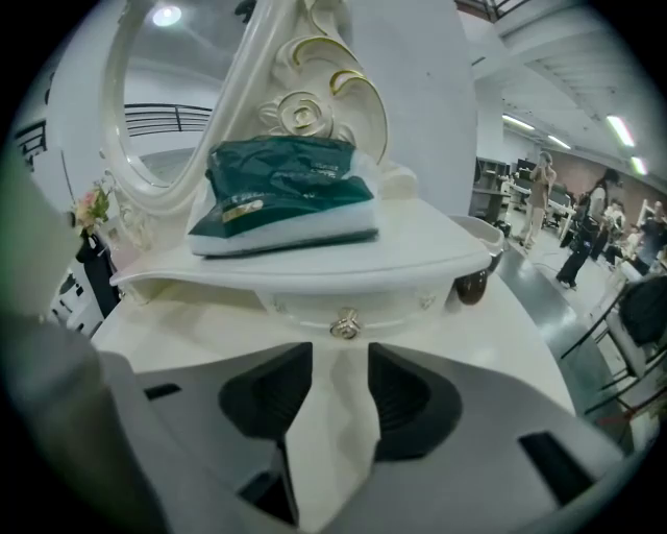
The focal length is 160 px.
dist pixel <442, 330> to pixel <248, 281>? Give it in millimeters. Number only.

176

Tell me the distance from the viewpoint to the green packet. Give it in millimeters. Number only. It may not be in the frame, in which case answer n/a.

85

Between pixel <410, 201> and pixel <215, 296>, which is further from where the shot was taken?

pixel <215, 296>

